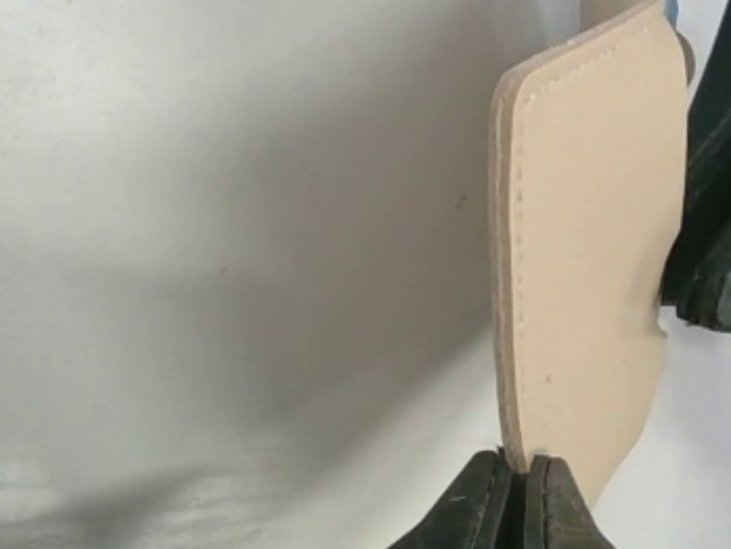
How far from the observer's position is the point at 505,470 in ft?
0.423

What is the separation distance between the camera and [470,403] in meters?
0.245

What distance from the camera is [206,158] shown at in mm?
172

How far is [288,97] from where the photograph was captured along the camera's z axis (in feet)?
0.612

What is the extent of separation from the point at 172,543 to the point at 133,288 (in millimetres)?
47

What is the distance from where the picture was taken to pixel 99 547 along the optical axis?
0.159 metres

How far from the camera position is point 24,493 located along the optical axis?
148 mm

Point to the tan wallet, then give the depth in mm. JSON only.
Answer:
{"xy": [581, 258], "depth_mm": 136}

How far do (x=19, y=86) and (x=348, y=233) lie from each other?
7.4 centimetres

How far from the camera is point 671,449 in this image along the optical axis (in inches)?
14.81

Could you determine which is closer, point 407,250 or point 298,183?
point 298,183

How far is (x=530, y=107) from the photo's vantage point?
0.115 metres

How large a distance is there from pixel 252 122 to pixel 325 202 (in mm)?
24

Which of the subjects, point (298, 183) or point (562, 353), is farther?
point (298, 183)

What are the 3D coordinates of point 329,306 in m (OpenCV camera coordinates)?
(-0.007, 0.007, 0.199)

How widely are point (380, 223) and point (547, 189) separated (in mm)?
90

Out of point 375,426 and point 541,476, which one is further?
point 375,426

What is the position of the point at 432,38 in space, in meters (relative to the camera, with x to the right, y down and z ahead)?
(0.017, -0.055, 0.222)
